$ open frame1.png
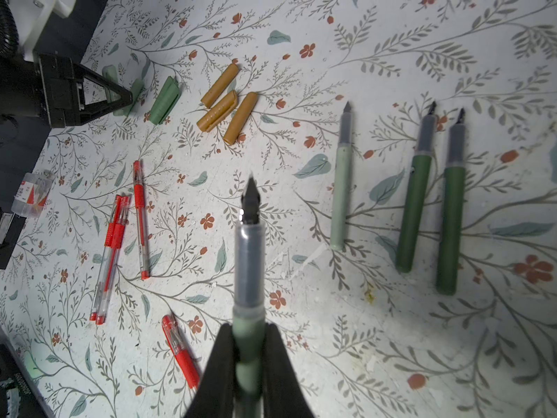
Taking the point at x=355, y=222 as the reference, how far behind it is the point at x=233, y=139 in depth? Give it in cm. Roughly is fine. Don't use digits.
five centimetres

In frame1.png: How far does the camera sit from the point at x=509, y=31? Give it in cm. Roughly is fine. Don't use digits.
nineteen centimetres

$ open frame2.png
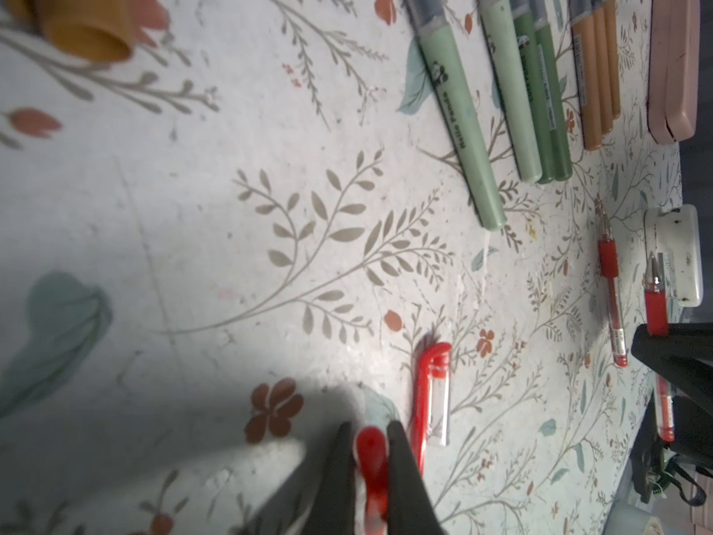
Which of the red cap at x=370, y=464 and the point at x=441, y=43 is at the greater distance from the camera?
the point at x=441, y=43

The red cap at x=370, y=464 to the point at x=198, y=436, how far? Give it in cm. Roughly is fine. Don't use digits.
four centimetres

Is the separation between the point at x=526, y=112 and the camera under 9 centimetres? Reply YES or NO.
NO

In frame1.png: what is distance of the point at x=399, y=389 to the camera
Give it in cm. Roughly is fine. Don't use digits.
seventeen centimetres

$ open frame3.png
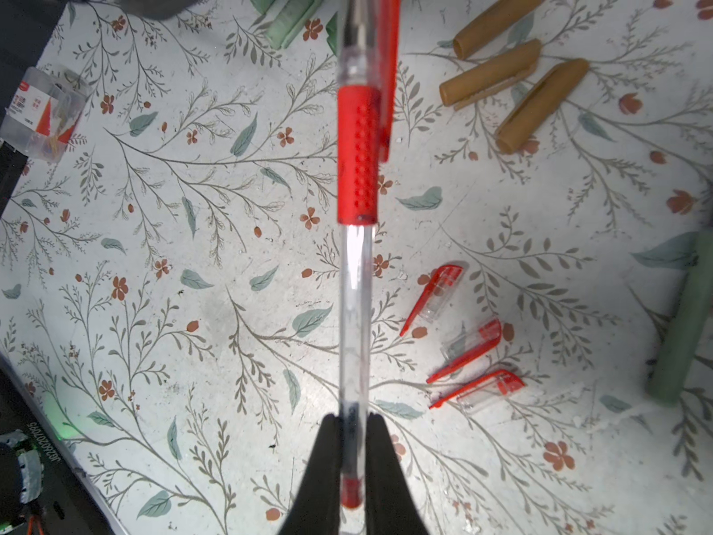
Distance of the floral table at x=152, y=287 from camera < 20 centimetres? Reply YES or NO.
NO

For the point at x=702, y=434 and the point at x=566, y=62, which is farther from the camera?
the point at x=566, y=62

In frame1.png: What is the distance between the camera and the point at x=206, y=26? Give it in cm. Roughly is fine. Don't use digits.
thirty-two centimetres

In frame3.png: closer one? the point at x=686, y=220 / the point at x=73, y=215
the point at x=686, y=220

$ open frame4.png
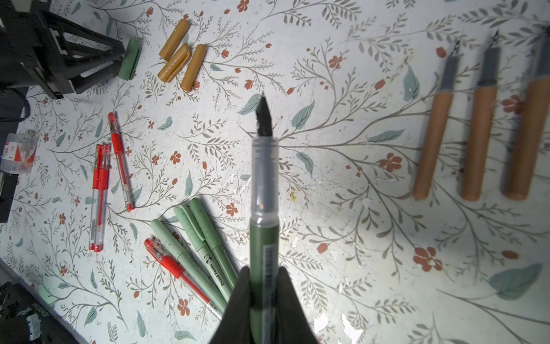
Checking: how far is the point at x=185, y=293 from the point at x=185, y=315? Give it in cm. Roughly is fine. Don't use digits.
two centimetres

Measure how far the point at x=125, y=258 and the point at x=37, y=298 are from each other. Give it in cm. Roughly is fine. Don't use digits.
twenty-two centimetres

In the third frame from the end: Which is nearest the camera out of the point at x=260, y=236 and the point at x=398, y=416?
the point at x=260, y=236

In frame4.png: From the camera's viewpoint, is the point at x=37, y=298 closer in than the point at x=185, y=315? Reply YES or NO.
NO

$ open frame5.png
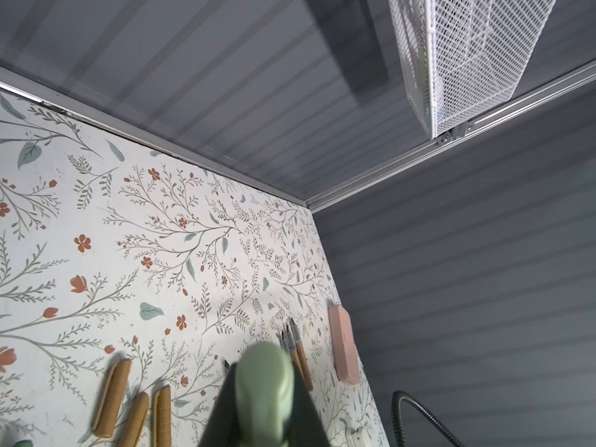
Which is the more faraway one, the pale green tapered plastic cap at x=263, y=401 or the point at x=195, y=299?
the point at x=195, y=299

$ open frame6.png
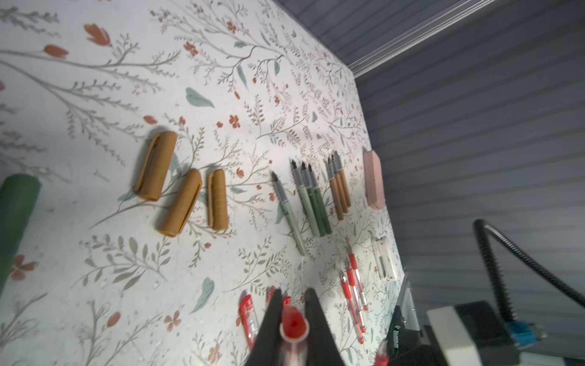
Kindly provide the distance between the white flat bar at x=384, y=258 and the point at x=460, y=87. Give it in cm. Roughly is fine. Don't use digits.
fifty-four centimetres

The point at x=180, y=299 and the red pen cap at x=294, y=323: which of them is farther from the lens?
the point at x=180, y=299

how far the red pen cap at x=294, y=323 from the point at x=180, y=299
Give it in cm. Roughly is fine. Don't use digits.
fourteen centimetres

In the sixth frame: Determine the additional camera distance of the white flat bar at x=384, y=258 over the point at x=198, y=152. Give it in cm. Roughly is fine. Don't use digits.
thirty-two centimetres

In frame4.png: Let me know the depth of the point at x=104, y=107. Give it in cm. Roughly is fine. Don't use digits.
thirty-two centimetres

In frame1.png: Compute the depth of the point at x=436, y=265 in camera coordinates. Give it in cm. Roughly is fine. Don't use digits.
eighteen centimetres

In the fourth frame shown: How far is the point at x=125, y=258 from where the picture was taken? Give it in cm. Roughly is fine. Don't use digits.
twenty-seven centimetres

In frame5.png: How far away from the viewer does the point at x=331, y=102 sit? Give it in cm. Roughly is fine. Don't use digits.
fifty-three centimetres

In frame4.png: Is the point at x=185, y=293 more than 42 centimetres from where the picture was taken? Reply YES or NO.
NO

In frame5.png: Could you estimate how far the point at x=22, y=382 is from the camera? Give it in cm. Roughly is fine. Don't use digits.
nineteen centimetres

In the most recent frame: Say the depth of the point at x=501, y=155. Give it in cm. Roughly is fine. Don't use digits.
fifty-nine centimetres

